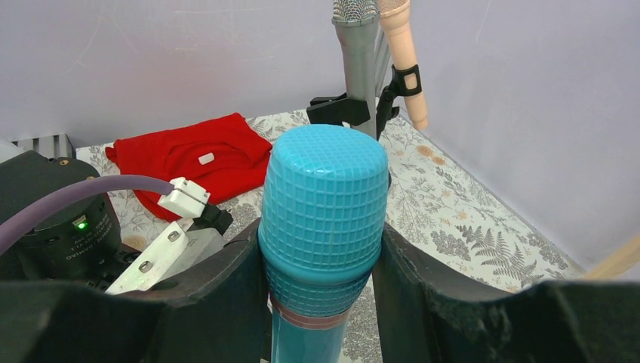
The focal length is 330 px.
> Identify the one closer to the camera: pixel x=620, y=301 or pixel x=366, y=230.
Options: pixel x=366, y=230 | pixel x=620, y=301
pixel x=620, y=301
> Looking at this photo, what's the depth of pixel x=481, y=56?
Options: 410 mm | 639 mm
639 mm
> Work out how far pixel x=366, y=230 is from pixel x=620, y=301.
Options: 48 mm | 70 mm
70 mm
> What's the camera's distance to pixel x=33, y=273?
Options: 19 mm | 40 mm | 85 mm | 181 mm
181 mm
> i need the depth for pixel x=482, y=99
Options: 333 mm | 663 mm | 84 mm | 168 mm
663 mm
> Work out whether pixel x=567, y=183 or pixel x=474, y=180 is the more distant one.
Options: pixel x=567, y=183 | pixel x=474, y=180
pixel x=474, y=180
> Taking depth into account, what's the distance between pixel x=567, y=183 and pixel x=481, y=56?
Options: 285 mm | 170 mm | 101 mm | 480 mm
285 mm
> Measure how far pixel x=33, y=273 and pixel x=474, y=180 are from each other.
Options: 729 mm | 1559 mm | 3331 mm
729 mm
